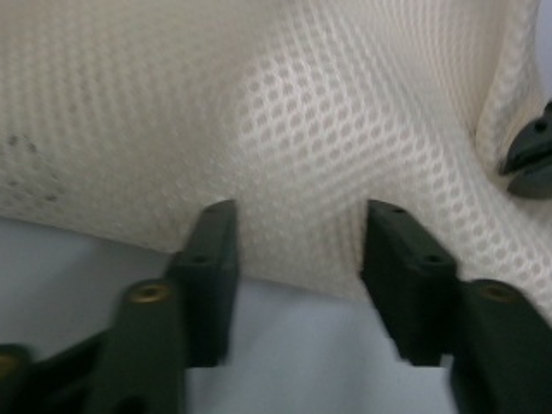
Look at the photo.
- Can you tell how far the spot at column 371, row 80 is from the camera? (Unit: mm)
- Approximately 100 mm.
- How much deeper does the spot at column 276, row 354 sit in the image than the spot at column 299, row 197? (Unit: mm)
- Approximately 23 mm.
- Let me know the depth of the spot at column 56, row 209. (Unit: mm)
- Approximately 109 mm.
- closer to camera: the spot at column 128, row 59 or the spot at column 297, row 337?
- The spot at column 128, row 59.
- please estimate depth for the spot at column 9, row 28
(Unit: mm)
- Approximately 107 mm.
